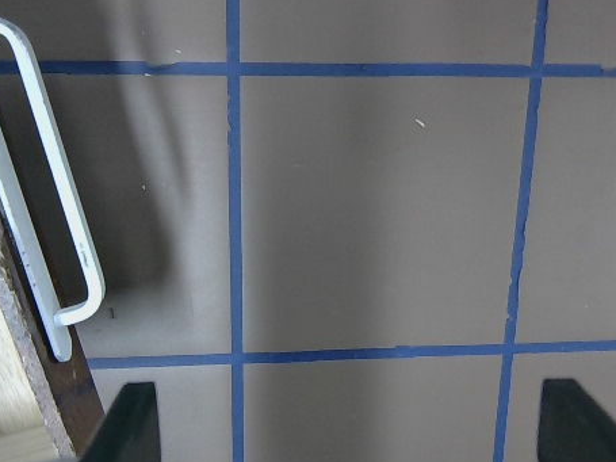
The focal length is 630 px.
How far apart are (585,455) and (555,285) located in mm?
454

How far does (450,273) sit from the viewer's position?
532 mm

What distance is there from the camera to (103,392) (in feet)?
1.72

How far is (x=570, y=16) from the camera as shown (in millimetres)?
491

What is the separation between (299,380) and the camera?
54.0 cm

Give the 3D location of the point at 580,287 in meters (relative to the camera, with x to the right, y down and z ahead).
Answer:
(0.235, 0.049, 0.548)

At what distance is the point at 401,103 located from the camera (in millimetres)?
493

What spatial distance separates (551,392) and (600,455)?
0.078ft

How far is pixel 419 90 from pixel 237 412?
0.31 meters

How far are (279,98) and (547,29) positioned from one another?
21.4 centimetres

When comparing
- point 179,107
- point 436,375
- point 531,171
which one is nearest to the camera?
point 179,107

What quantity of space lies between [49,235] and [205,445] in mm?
221

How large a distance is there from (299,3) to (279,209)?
15.5cm

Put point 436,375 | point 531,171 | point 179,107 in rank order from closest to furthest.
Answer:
1. point 179,107
2. point 531,171
3. point 436,375

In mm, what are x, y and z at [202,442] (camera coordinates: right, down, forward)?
(-91, 183, 544)

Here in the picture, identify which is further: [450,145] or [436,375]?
[436,375]

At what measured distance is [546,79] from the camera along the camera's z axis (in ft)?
1.64

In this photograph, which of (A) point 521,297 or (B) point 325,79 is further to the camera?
(A) point 521,297

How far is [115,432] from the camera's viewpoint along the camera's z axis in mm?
121

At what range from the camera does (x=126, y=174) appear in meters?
0.48

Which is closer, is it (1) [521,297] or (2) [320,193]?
(2) [320,193]

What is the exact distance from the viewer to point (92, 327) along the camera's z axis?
50.9 centimetres

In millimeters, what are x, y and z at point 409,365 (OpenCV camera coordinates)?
(88, 116, 549)
